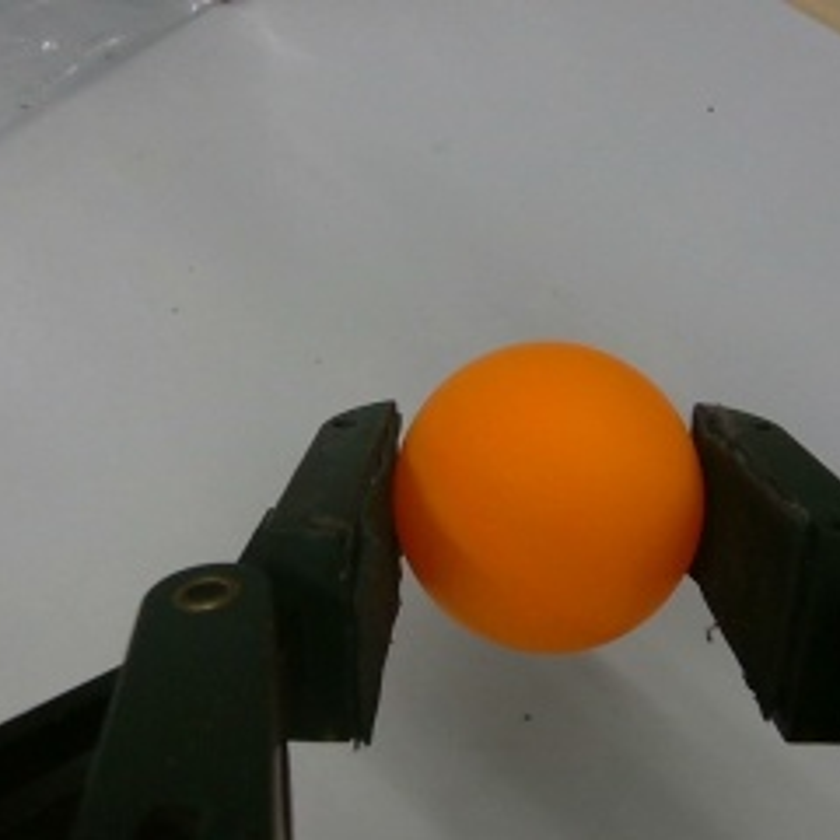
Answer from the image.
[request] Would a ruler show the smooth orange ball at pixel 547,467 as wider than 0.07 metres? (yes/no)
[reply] No
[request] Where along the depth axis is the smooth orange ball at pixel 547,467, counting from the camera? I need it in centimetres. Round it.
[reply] About 8 centimetres from the camera.
